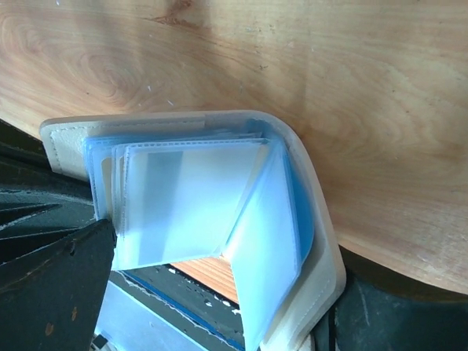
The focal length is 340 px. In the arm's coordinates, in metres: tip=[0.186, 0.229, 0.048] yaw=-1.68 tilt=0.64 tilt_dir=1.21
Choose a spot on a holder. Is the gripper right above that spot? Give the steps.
Holder: pixel (314, 235)
Where the gripper would land: (205, 224)
Gap right in the image: about 0.049 m
Gap up in the image: about 0.034 m (as if seen from straight overhead; perspective puts the point's pixel below the landing spot)
Image right, in the arm's axes = (cos(yaw), sin(yaw)) = (cos(-1.68), sin(-1.68)) = (-0.109, -0.994)
Image up, in the arm's axes = (-sin(yaw), cos(yaw)) = (0.994, -0.109)
Move = gap right * image right + gap up * image up = 0.049 * (-0.109, -0.994) + 0.034 * (0.994, -0.109) = (0.028, -0.052) m
Goal = tip + move = (0.186, 0.229) + (0.028, -0.052) = (0.214, 0.177) m
Length of the move = sqrt(0.028^2 + (-0.052)^2) = 0.059 m
Lined up (within 0.02 m)? 0.059 >= 0.02, so no
